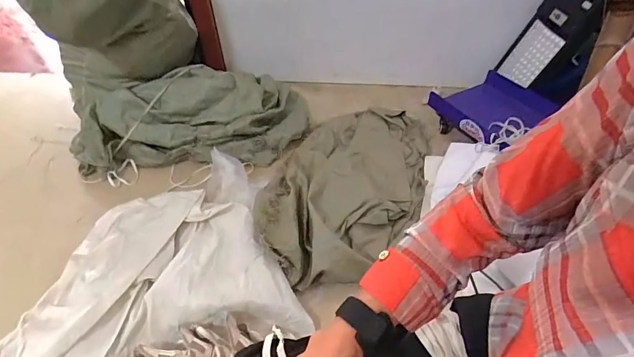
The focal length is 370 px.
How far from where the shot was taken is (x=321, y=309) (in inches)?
32.72

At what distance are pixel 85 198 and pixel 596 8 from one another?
5.431 ft

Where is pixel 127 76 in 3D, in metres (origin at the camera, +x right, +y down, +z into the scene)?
(-0.627, -0.336, 1.218)

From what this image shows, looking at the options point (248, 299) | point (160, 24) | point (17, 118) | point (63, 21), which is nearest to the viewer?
point (248, 299)

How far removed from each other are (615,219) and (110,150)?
1.244 metres

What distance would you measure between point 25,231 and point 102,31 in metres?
0.600

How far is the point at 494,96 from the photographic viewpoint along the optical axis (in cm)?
131.9

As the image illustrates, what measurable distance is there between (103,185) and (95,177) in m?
0.049

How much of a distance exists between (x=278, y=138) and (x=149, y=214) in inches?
17.64

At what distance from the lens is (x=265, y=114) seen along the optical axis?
120.6cm

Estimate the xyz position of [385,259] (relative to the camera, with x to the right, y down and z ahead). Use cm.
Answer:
(6.6, 7.9, 35.7)

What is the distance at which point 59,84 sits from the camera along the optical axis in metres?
1.575

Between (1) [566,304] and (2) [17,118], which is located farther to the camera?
(2) [17,118]

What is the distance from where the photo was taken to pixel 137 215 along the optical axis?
3.035ft

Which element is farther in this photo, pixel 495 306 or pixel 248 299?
pixel 248 299

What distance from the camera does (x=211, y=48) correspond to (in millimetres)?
1446

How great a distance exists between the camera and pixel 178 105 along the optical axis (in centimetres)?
113.1

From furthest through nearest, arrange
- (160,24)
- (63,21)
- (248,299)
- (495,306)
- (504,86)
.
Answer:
(504,86)
(160,24)
(63,21)
(248,299)
(495,306)

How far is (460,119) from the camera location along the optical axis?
4.229ft

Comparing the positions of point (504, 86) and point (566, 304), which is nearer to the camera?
point (566, 304)

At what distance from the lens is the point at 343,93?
1.495 metres

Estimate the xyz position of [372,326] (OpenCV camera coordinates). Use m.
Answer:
(0.047, 0.125, 0.312)

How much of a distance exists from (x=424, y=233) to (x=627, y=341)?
0.174 metres
